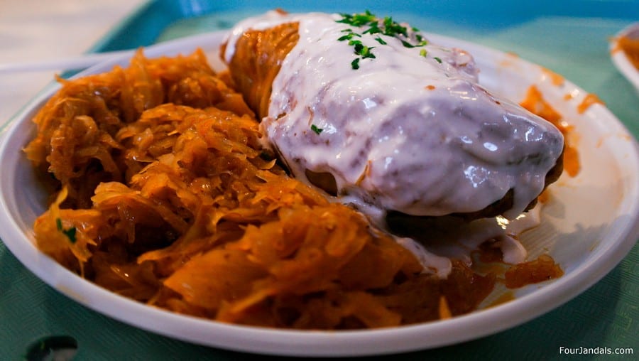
required jaw opening for the chopped parsley garnish at <376, 28> = 33 millimetres
